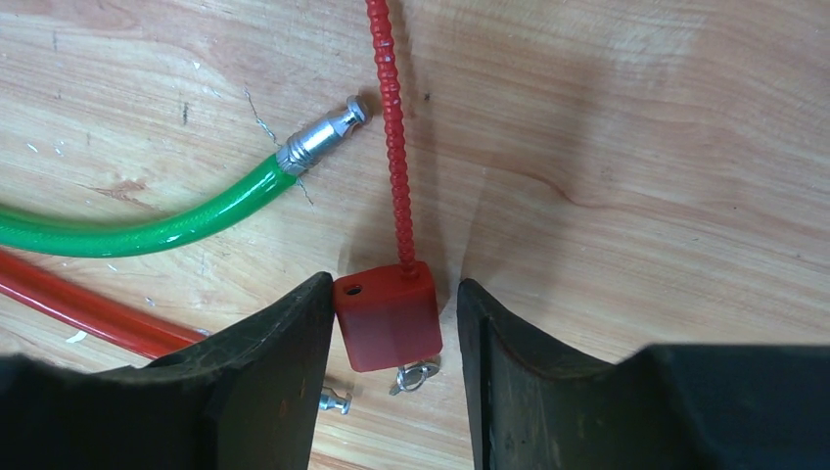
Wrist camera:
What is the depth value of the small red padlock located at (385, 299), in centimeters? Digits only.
13.2
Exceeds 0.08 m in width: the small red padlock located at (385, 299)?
no
